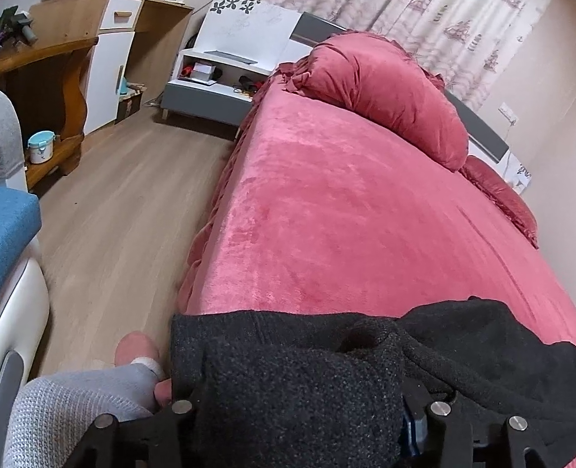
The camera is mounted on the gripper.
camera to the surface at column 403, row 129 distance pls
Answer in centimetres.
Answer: Its depth is about 98.8 centimetres.
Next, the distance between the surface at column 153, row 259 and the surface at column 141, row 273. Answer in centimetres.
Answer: My estimate is 6.2 centimetres.
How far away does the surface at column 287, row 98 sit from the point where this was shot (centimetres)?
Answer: 77.7 centimetres or so.
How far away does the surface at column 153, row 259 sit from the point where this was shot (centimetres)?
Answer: The surface at column 153, row 259 sits about 72.7 centimetres away.
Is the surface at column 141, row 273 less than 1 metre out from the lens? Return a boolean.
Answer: True
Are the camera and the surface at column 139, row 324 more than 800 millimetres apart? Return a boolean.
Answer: False
